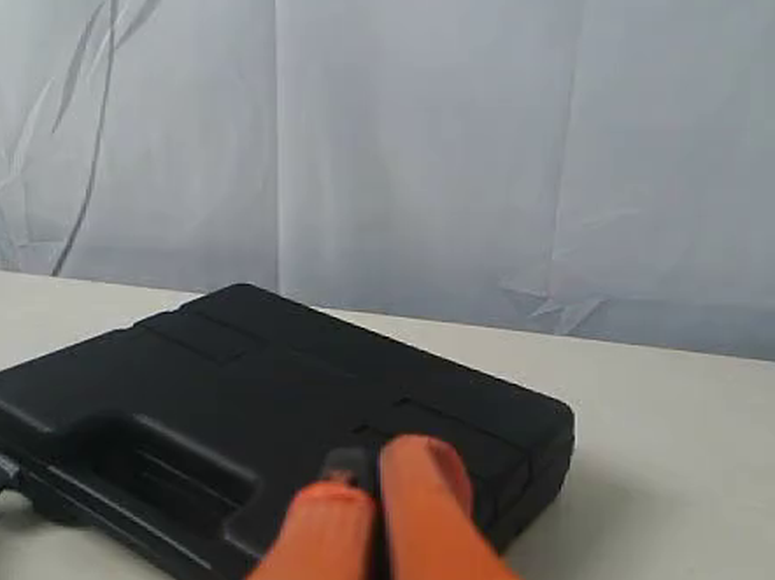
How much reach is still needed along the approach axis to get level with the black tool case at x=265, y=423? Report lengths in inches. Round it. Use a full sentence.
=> The approach depth from the fingertips to the black tool case is about 11 in.
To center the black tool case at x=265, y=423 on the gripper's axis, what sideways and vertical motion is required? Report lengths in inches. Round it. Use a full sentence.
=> In the end effector's frame, pointing the fingers straight at the black tool case at x=265, y=423 calls for a shift of 2 in left and 6 in down.
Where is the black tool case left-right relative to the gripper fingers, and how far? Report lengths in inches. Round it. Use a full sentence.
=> Seen from the wrist camera, the black tool case is offset from the fingertips by 2 in left.
